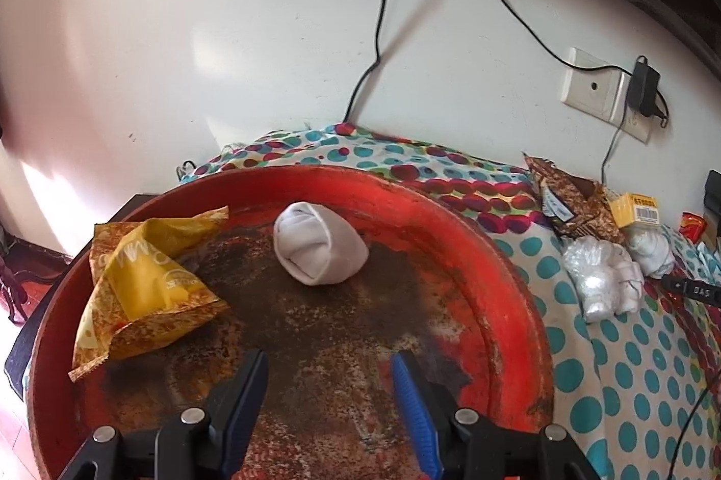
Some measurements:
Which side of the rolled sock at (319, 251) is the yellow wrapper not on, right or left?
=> Right
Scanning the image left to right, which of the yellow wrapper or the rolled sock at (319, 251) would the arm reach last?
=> The rolled sock
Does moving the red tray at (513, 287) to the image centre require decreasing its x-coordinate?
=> Yes
